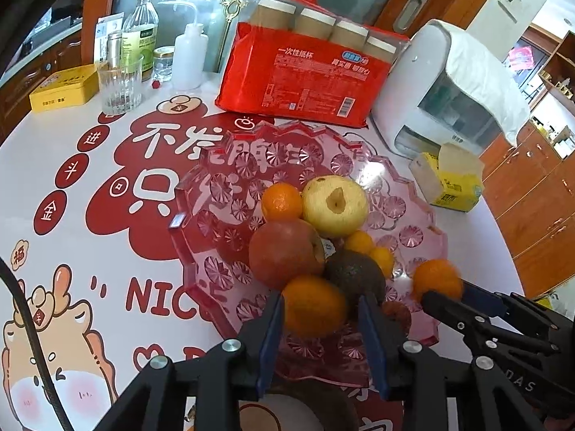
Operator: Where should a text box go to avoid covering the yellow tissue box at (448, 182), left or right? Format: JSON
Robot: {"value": "left"}
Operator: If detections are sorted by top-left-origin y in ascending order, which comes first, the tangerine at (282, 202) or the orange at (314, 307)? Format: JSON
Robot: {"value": "the tangerine"}
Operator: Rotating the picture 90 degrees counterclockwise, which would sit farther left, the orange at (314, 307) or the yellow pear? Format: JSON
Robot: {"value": "the yellow pear"}
